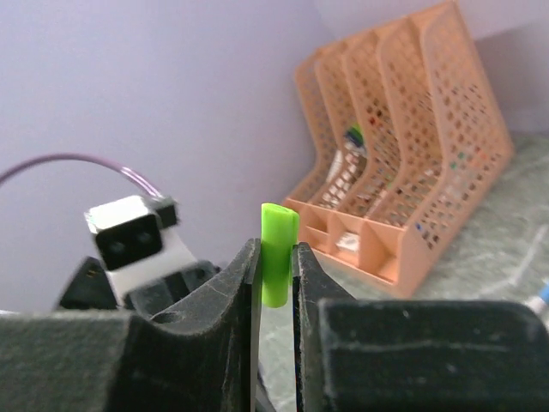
Operator: Please compare the point at x=263, y=138 and the point at x=500, y=101 and say which is nearer to the camera.
Robot: The point at x=500, y=101.
Operator: depth of the point at x=291, y=201 relative to the point at x=510, y=196, how much more
In centimetres, please.
Robot: 22.0 centimeters.
Operator: How far are the point at x=121, y=142 and the point at x=500, y=101 from each other, in centimetres?
Robot: 67.3 centimeters.
Operator: What depth does the camera see the point at x=121, y=142 at, in centimetres?
Robot: 68.3 centimeters.
Operator: Distance of the point at x=371, y=37 from the lens, in centimetres?
Robot: 62.1 centimeters.
